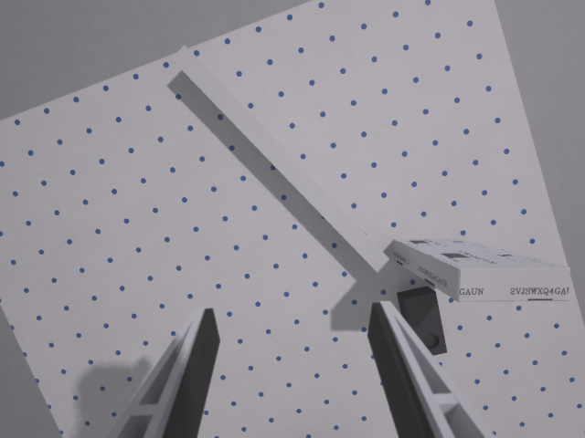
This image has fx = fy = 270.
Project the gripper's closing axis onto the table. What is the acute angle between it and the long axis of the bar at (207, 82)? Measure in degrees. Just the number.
48
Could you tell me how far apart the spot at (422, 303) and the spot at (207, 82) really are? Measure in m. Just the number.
0.28
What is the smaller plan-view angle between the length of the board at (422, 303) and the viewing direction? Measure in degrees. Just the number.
16
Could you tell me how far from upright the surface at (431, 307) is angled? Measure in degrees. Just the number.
90
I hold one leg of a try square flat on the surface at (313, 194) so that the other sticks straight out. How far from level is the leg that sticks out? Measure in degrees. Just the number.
90
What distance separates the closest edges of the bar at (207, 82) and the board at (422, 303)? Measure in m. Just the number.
0.03
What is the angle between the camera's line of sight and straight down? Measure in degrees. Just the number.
5
